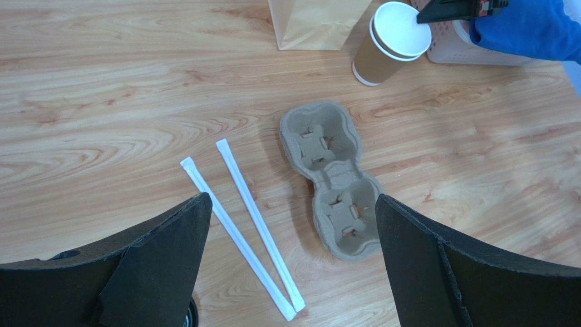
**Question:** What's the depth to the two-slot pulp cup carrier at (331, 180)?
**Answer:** ~0.378 meters

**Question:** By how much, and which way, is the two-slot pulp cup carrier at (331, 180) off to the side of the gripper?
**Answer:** 0.046 meters to the right

